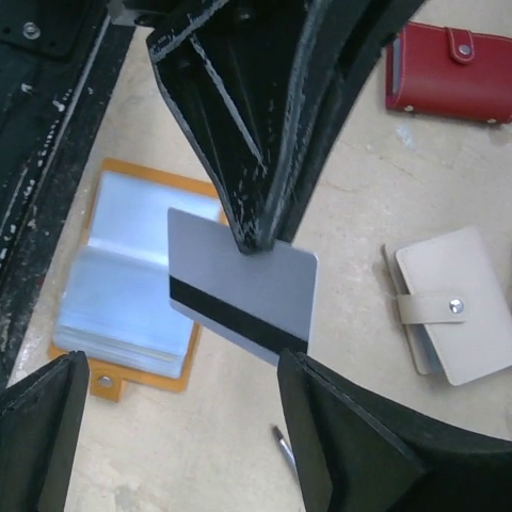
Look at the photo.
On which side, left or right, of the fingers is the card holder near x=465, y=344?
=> right
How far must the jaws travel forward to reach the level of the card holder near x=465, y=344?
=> 10.2 cm
